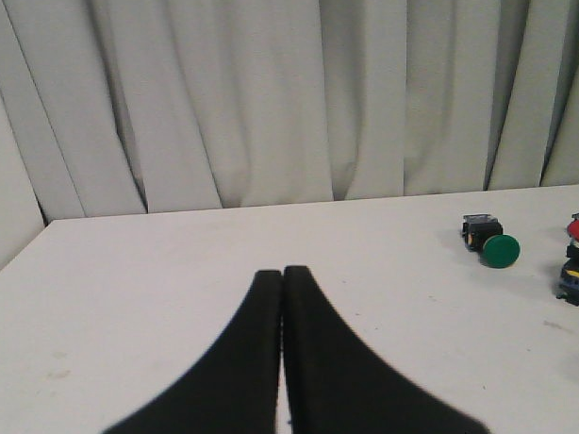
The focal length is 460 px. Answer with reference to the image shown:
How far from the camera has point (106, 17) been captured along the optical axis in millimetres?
581

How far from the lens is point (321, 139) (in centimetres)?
64.2

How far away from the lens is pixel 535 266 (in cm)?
54.6

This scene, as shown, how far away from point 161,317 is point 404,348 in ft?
0.830

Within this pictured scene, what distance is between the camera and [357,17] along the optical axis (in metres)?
0.561

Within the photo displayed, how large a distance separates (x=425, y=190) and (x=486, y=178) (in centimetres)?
9.1

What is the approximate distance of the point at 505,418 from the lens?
1.192ft

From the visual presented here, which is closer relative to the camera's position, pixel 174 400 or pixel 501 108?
pixel 174 400

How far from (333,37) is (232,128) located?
0.184 m

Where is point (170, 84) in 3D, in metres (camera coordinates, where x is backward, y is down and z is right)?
(-0.609, -0.176, -0.158)

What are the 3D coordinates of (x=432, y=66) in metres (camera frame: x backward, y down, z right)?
(-0.596, -0.196, 0.186)

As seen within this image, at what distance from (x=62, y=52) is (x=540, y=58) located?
0.607 meters

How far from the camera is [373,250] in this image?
1.977ft

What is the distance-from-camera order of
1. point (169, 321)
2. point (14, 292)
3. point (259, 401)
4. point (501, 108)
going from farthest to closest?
point (501, 108) → point (14, 292) → point (169, 321) → point (259, 401)

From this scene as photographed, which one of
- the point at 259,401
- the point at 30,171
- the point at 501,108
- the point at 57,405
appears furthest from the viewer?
the point at 30,171

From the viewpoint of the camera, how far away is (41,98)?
2.059 feet

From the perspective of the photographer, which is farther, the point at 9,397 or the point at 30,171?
the point at 30,171

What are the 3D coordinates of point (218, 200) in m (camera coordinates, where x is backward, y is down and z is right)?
(-0.704, -0.025, -0.109)

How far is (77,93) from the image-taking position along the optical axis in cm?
62.0

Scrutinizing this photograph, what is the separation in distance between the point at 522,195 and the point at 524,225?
0.075 meters

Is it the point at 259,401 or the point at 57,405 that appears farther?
the point at 57,405

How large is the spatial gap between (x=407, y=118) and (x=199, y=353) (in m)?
0.412

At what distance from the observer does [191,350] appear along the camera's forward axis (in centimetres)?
45.3
